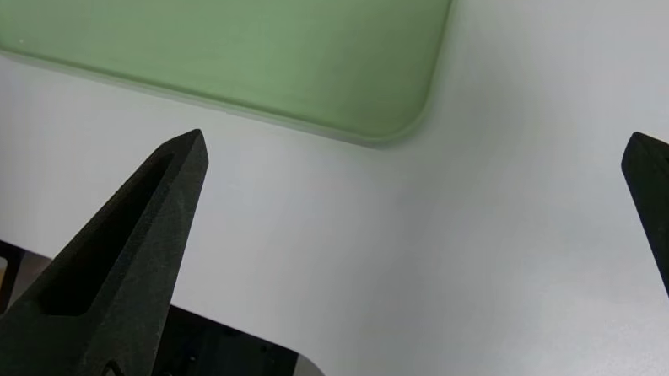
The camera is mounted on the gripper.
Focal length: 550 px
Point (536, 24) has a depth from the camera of 32.2 cm.
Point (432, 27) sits 34.2 cm from the camera.
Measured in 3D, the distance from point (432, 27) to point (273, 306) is 20.8 cm.
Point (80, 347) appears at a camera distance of 7.0 cm.
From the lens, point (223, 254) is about 38.1 cm away.
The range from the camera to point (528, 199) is 31.6 cm.
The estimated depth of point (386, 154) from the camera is 34.8 cm.
